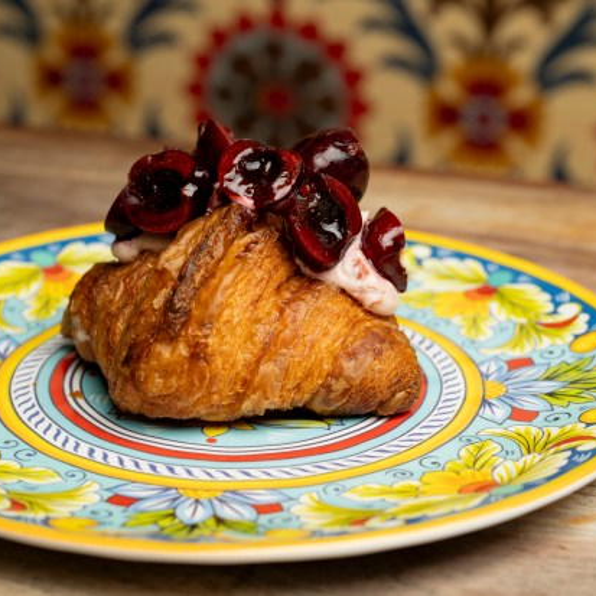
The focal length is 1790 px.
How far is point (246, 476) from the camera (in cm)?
50.9
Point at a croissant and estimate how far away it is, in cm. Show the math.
Pixel: (235, 331)
Edges: (71, 302), (417, 365)
Size in the image = √((417 − 71)² + (365 − 302)²) = 352 px
Actual size ≈ 10.7 cm
Depth = focal length × actual size ÷ size in the image = 1790 × 10.7 ÷ 352 = 54.4 cm
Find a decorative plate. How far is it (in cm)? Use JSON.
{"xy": [235, 485], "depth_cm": 50.2}
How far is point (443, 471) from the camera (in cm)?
50.9
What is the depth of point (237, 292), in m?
0.54
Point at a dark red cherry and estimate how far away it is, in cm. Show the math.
Pixel: (322, 221)
Edges: (318, 270), (325, 175)
Size in the image = √((325 − 318)² + (270 − 175)²) = 95 px
Actual size ≈ 2.9 cm
Depth = focal length × actual size ÷ size in the image = 1790 × 2.9 ÷ 95 = 54.6 cm
